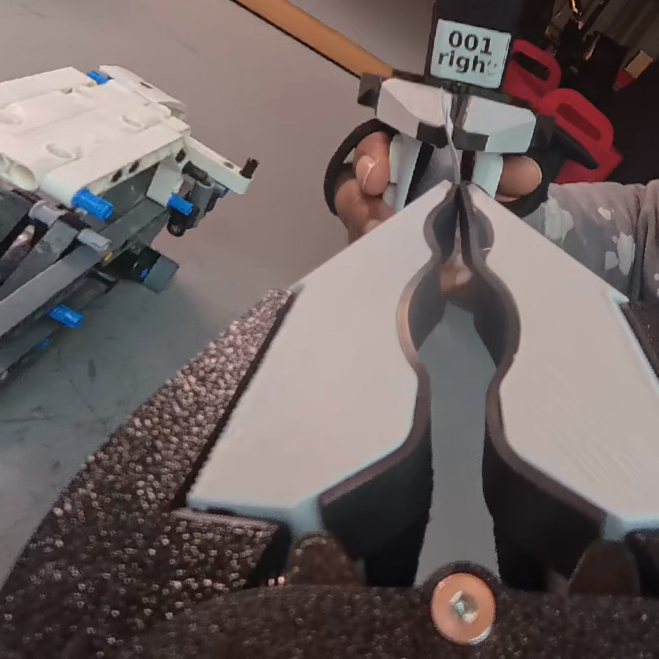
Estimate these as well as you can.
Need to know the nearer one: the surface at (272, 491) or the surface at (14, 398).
The surface at (272, 491).
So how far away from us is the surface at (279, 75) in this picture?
21.1 inches.
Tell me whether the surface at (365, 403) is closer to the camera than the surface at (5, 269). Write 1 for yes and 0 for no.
1
